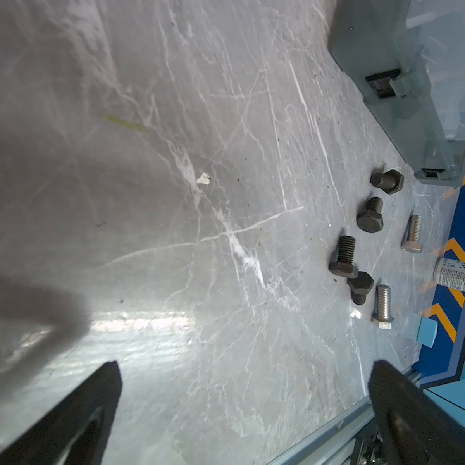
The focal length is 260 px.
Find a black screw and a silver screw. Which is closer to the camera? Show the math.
Black screw: at (342, 267), depth ≈ 22.9 cm
Silver screw: at (412, 244), depth ≈ 36.8 cm
Depths: 22.9 < 36.8
Closer to the camera: black screw
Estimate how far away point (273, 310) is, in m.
0.194
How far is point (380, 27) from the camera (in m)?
0.154
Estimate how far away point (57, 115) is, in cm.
9.0
